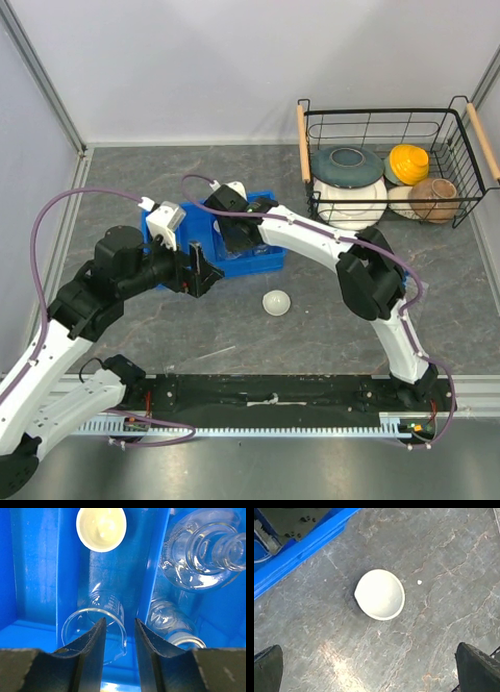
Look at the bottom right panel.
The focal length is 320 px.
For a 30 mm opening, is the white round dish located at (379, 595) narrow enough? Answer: no
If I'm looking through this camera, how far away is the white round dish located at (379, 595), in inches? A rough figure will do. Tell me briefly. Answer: The white round dish located at (379, 595) lies at roughly 16 in from the camera.
